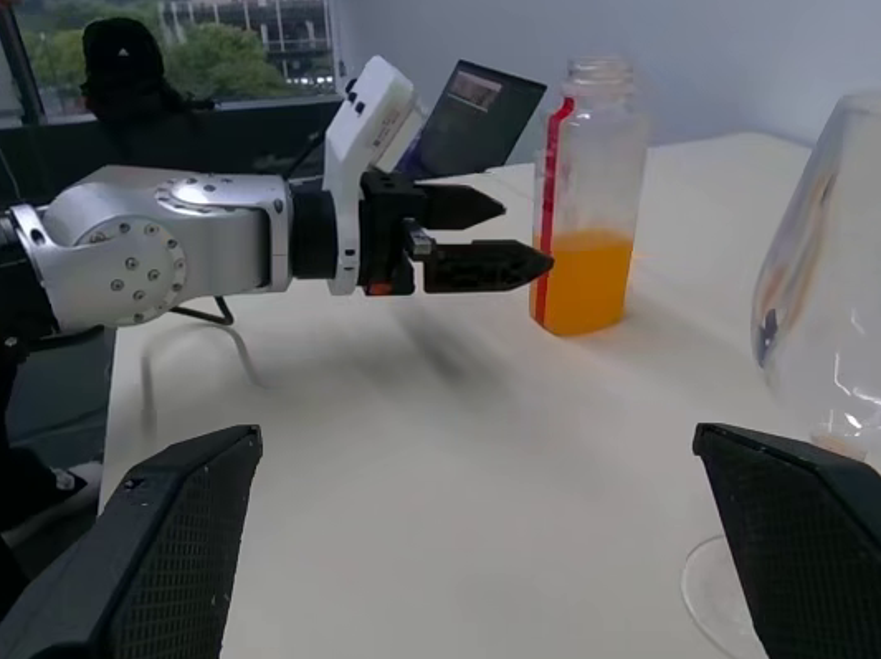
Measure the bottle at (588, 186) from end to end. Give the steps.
True span ≈ 16.8 cm
Edges: (567, 335), (607, 59)
Span in pixels = √((607 − 567)² + (335 − 59)²) = 279 px
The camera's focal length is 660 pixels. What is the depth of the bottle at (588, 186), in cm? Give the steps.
Depth = focal length × true span ÷ span in pixels = 660 × 16.8 ÷ 279 = 39.7 cm
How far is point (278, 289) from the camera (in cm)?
36.4
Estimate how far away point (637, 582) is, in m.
0.27
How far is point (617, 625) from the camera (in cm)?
25.0
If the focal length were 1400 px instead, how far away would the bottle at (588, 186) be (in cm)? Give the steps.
Depth = focal length × true span ÷ span in pixels = 1400 × 16.8 ÷ 279 = 84.3 cm
